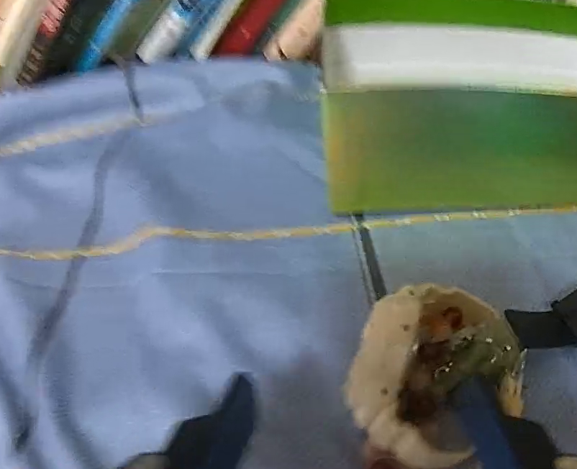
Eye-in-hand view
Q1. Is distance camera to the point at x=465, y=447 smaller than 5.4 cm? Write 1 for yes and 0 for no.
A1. 0

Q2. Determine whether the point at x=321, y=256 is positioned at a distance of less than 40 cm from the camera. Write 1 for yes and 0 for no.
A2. 1

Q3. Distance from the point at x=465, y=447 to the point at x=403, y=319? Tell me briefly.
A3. About 4.9 cm, straight-line.

